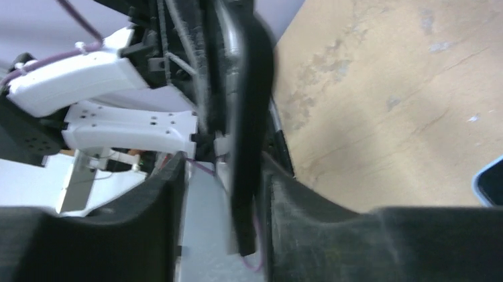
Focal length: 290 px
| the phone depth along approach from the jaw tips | 0.8 in |
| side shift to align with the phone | right by 7.7 in |
